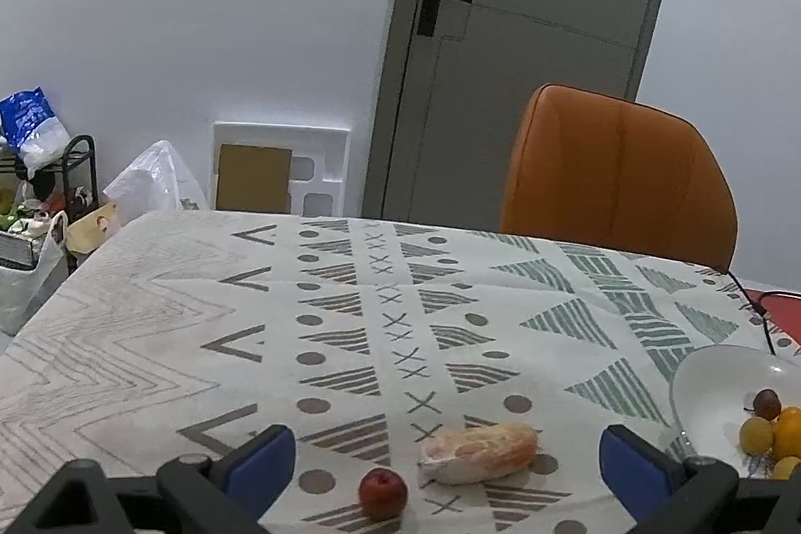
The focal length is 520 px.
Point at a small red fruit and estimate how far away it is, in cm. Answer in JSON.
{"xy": [383, 492], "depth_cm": 22.5}
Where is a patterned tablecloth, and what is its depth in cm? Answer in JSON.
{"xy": [345, 332], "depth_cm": 34.7}
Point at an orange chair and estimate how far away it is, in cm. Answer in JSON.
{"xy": [618, 180], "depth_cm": 81.8}
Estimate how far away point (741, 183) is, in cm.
116.4
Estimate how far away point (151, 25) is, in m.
1.25
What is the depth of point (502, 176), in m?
1.74
